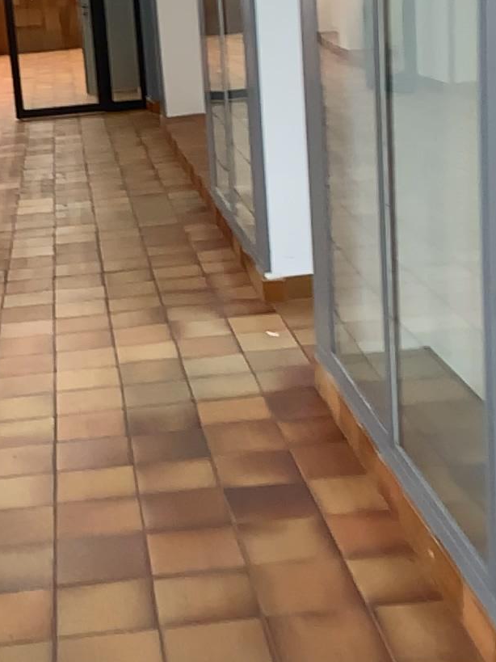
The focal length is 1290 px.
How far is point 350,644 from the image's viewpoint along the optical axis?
300cm

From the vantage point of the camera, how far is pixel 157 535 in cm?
357

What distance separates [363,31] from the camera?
4.10m

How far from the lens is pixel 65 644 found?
3038 millimetres

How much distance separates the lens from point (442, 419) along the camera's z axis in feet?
12.5

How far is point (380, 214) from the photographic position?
447cm

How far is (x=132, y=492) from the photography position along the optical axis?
3.85 meters

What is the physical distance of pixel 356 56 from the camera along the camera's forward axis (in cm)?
413
